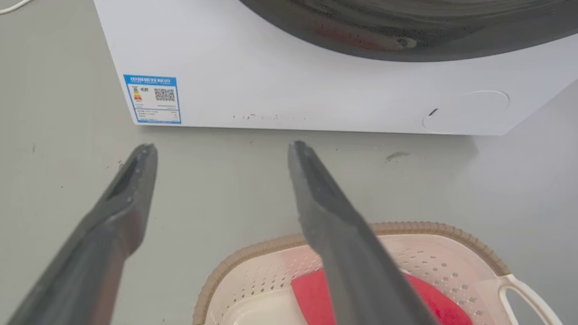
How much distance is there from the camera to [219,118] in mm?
516

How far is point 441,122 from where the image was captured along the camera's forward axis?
0.578 m

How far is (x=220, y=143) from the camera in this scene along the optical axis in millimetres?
568

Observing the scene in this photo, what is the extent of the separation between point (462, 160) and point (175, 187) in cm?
49.1

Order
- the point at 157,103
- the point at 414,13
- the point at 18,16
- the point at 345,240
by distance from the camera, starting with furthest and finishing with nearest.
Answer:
the point at 18,16 → the point at 157,103 → the point at 414,13 → the point at 345,240

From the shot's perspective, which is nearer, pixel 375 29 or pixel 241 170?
pixel 375 29

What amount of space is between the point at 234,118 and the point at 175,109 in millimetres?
92

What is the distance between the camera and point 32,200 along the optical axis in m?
0.463

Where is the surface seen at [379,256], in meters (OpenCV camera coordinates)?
(0.016, 0.017, 0.067)

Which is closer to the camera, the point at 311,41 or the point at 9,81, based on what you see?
the point at 311,41

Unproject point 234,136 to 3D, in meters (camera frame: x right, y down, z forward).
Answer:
(-0.096, -0.045, 0.579)

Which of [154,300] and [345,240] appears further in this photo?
[154,300]

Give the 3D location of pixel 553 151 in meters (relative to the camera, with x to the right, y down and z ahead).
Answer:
(0.475, -0.021, 0.676)

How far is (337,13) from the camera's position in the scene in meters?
0.317

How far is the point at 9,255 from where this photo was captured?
422 millimetres

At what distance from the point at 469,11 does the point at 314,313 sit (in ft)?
1.157

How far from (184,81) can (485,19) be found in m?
0.340

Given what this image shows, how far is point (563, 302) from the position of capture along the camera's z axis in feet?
1.743

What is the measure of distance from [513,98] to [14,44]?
3.041ft

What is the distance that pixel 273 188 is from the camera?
54.5cm

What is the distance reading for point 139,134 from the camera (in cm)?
54.9

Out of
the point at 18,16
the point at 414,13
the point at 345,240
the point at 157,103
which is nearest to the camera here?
the point at 345,240

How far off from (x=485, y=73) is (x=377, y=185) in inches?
8.68
